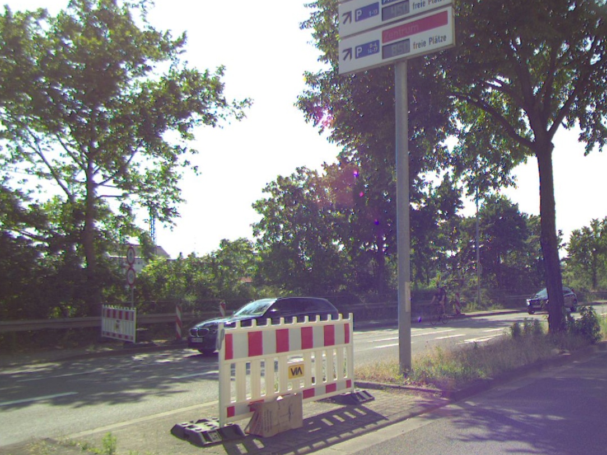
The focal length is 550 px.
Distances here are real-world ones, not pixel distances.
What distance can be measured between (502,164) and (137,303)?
528 inches

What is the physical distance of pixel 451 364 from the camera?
27.4 ft

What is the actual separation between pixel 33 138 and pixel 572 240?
48.6 meters

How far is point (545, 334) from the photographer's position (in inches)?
475

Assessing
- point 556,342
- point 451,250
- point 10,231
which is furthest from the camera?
point 451,250

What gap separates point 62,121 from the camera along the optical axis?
73.0 feet

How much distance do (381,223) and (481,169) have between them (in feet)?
52.5

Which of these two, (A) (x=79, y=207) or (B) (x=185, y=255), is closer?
(A) (x=79, y=207)

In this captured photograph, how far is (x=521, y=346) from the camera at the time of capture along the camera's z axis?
1010 centimetres

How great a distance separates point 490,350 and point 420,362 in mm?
1926

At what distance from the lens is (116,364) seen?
12570 mm

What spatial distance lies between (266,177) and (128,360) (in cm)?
1745

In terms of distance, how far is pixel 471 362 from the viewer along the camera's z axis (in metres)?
8.26

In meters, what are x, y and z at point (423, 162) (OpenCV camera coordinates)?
(3.93, -2.07, 17.80)

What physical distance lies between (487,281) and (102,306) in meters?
28.8

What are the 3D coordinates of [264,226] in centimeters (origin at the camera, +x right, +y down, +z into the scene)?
(-200, 0, 3082)

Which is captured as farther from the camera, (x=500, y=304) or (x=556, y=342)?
(x=500, y=304)

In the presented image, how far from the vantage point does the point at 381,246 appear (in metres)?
31.6

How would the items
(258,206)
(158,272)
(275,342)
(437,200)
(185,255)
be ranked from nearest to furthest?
1. (275,342)
2. (158,272)
3. (185,255)
4. (437,200)
5. (258,206)

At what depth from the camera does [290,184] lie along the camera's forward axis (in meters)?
29.3

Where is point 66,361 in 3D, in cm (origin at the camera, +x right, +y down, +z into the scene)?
(-546, 305, 1391)

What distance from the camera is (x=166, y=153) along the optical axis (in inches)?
949

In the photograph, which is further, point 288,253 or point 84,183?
point 288,253
